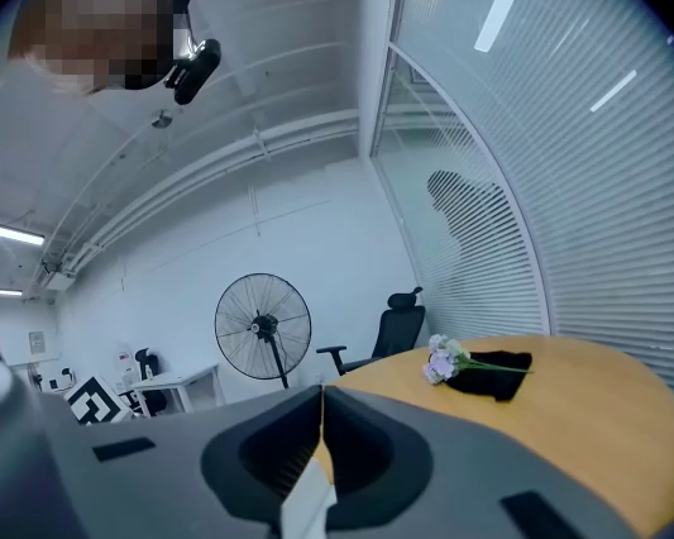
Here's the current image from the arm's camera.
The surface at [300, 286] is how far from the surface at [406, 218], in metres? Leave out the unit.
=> 1.183
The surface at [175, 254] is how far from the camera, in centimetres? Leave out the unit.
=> 198.9
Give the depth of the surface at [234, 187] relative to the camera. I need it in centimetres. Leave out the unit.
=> 213.5
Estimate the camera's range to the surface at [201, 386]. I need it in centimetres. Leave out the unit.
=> 165.9
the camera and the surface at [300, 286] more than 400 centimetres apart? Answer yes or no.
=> No.
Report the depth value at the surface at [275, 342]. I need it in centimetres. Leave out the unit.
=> 131.0
